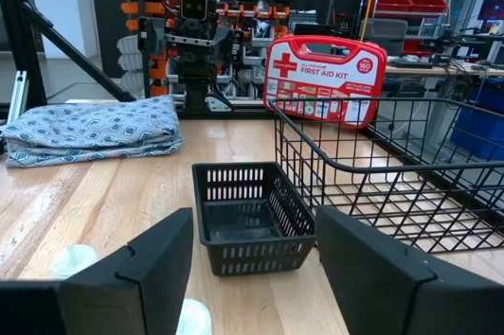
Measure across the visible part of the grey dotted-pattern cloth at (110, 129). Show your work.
Actual size ≈ 28.1 cm
Edge pixels: (5, 139), (178, 123)
Size in the image = sqrt((178 - 5)^2 + (139 - 123)^2) = 174 px
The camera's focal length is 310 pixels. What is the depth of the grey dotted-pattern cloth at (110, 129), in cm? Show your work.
Distance from the camera = focal length * actual size / size in the image = 310 * 28.1 / 174 = 50.1 cm
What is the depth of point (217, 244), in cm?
26.1
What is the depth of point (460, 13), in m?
3.867
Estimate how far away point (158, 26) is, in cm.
49.8
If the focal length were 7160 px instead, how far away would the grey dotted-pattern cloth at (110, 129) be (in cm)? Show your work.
Distance from the camera = focal length * actual size / size in the image = 7160 * 28.1 / 174 = 1156.3 cm
